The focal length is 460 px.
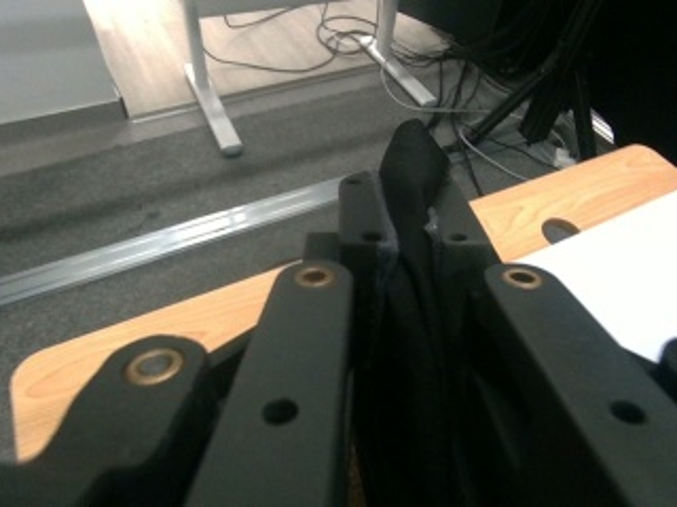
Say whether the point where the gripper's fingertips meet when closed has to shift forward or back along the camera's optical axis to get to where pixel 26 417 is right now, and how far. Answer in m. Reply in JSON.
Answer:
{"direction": "forward", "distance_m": 0.253}

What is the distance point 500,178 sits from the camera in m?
1.497

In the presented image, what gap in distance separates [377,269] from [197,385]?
4.0 centimetres

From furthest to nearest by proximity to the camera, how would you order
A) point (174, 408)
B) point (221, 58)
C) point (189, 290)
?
point (221, 58) > point (189, 290) > point (174, 408)

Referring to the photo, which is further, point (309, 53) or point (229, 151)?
point (309, 53)

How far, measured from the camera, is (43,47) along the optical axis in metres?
1.309

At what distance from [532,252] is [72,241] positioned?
117.6 centimetres

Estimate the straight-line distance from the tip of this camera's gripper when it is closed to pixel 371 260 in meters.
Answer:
0.020

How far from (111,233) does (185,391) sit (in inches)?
52.91

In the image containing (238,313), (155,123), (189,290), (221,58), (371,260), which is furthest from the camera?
(221,58)

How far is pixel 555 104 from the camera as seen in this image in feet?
4.917

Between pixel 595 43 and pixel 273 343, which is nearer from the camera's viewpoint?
pixel 273 343

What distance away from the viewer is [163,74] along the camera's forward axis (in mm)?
1746

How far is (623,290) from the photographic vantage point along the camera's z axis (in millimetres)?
447

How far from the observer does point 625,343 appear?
409 mm

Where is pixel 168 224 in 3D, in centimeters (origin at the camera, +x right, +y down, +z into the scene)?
(-47.1, -7.9, 130.0)

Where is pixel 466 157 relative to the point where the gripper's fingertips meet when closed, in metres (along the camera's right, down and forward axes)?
(0.428, -0.324, 1.440)

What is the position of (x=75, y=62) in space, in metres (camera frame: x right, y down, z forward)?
(-0.767, -0.559, 1.372)

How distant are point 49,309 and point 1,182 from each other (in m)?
0.494

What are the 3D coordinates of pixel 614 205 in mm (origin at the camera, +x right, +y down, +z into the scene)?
(346, -60, 556)

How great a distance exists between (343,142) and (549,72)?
0.700 m

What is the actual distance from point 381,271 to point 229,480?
50 mm

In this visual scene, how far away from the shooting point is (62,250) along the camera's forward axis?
1.221 meters

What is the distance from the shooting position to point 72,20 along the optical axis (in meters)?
1.292

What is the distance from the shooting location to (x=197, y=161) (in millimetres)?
1466

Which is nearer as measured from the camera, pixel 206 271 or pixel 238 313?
pixel 238 313

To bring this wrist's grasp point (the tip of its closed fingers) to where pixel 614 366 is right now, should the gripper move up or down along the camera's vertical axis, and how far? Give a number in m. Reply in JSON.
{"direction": "down", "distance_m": 0.019}
